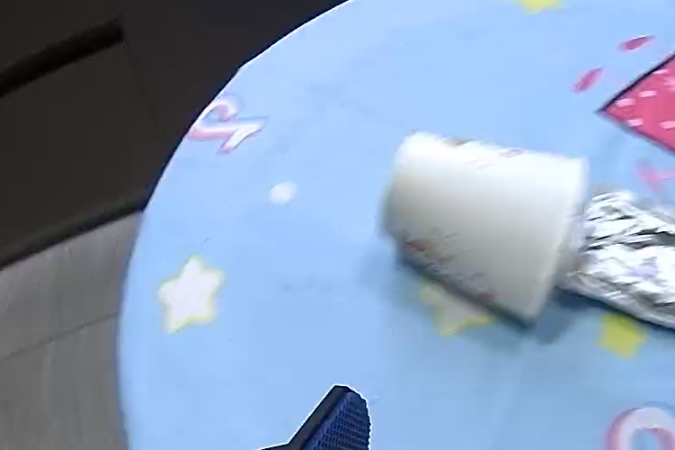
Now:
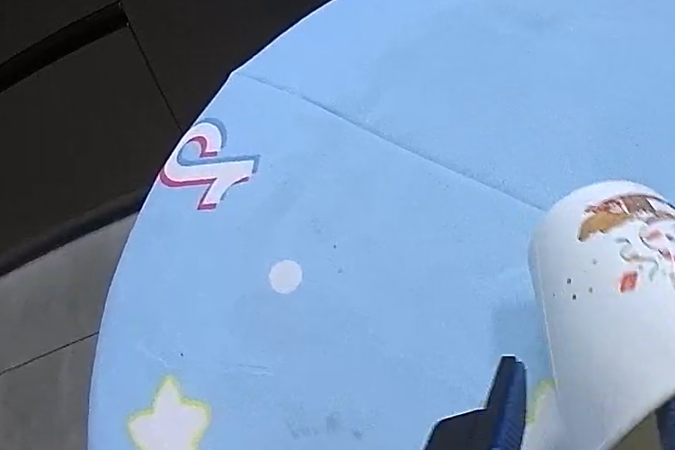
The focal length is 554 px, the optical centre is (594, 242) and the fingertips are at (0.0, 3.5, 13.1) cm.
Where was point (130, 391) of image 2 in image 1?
[163, 268]
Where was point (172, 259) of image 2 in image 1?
[200, 183]
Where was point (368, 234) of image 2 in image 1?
[339, 168]
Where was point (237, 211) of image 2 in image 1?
[249, 154]
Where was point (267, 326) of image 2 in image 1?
[266, 224]
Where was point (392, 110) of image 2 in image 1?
[359, 91]
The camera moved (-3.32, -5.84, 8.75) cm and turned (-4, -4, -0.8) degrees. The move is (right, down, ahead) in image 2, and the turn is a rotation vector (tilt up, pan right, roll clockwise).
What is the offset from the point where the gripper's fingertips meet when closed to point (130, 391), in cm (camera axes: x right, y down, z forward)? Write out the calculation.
Same point in image 1: (163, 268)
Lens distortion: too large to triangulate
Depth by eye ≈ 14.0 cm
Right of the camera ≈ -16.6 cm
Down from the camera ≈ 5.3 cm
From the fingertips = (right, down, depth) - fingertips = (-16.6, 5.3, 14.0) - (0.0, 3.5, 13.1) = (-16.6, 1.8, 0.9) cm
Between the fingers? no
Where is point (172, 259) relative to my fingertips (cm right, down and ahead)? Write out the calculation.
Same point in image 1: (200, 183)
Lens distortion: too large to triangulate
Depth by eye ≈ 16.8 cm
Right of the camera ≈ -16.3 cm
Down from the camera ≈ 0.7 cm
From the fingertips = (right, down, depth) - fingertips = (-16.3, 0.7, 16.8) - (0.0, 3.5, 13.1) = (-16.3, -2.8, 3.7) cm
Between the fingers? no
